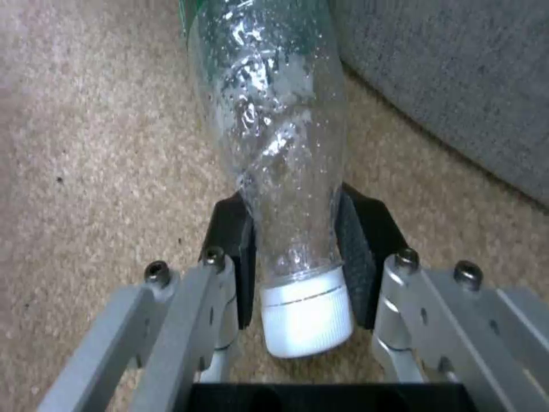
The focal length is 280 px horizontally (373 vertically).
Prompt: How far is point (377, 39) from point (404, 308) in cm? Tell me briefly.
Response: Around 9.8cm, point to point.

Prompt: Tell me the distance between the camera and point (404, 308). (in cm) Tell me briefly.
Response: 8.1cm.

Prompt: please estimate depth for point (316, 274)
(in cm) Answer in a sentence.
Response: It's about 10.4cm away.

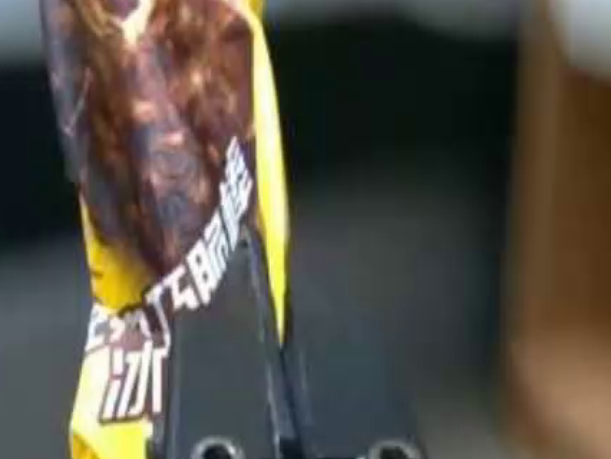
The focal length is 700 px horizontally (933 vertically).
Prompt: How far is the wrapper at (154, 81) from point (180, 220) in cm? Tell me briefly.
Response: Around 2.1cm, point to point.

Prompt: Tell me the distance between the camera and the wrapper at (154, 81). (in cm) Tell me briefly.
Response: 13.5cm.

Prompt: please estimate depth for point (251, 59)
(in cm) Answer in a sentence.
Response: It's about 14.1cm away.

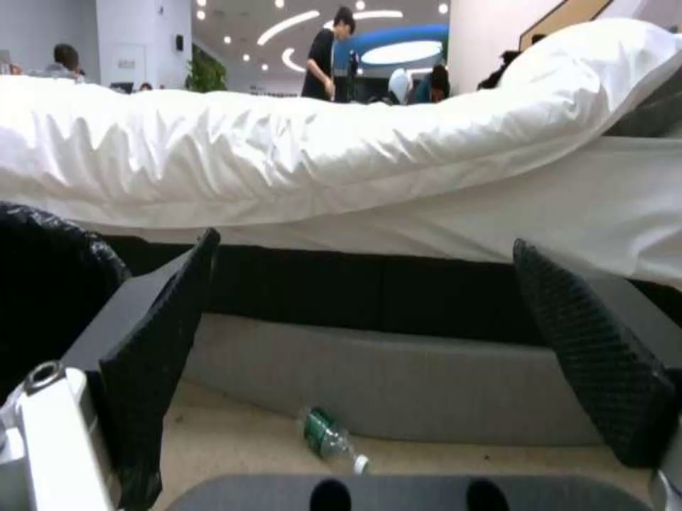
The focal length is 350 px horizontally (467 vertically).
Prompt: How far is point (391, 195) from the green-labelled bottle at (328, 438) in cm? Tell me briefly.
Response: Around 37.4cm, point to point.

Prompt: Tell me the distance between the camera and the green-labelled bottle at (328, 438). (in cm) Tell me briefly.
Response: 67.8cm.

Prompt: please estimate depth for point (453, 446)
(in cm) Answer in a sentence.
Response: It's about 75.0cm away.

